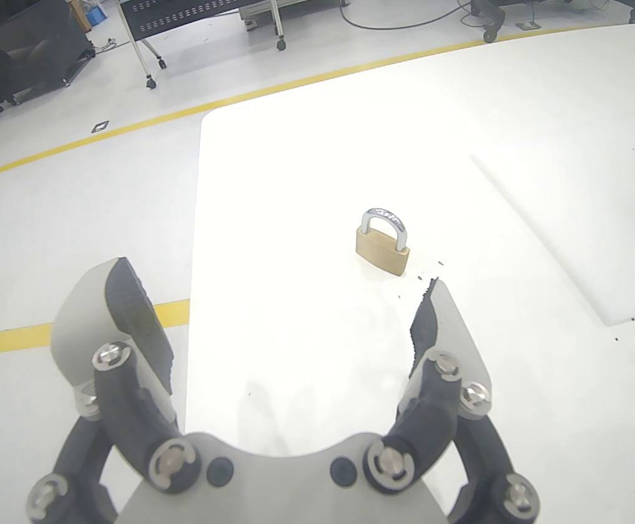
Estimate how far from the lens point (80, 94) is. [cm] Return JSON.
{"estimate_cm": 240.1}

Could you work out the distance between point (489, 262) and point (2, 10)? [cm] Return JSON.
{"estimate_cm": 416.5}

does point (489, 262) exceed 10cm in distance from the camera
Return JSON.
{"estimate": true}

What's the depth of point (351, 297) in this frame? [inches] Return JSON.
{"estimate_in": 9.9}

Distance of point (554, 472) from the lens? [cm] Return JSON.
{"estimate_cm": 17.5}

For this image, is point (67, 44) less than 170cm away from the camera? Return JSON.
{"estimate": false}

